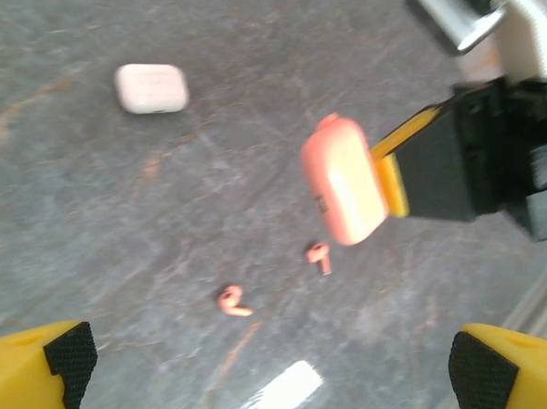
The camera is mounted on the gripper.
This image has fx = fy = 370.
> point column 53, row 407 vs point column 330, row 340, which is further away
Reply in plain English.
Between point column 53, row 407 and point column 330, row 340, the one lying at greater depth is point column 330, row 340.
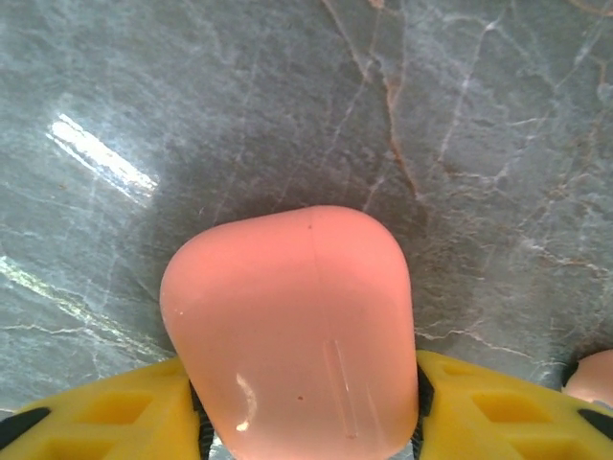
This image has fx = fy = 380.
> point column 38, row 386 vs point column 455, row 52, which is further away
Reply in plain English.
Between point column 38, row 386 and point column 455, row 52, the one lying at greater depth is point column 38, row 386.
